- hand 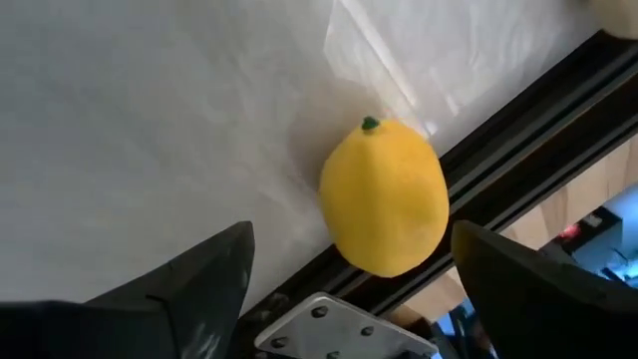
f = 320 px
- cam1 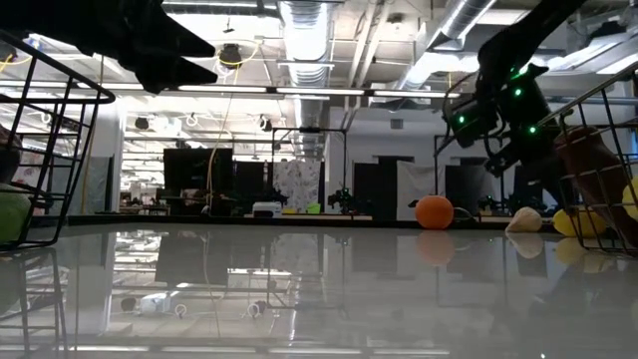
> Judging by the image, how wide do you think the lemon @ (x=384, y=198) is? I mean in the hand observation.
49mm.
